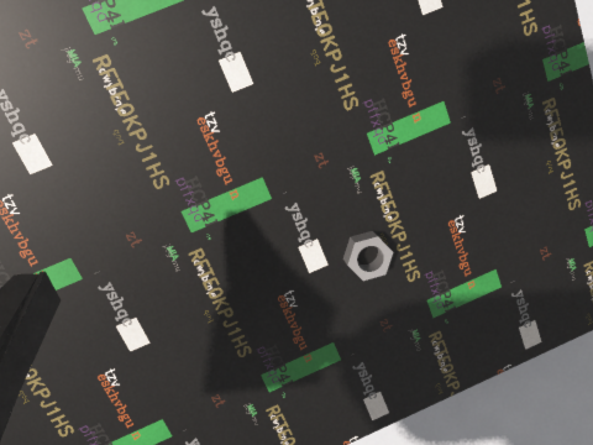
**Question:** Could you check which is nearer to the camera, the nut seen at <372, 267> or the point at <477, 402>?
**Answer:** the nut seen at <372, 267>

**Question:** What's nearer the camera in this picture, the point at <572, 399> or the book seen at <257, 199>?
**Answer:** the book seen at <257, 199>

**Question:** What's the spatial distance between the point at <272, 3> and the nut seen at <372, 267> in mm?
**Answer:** 83 mm

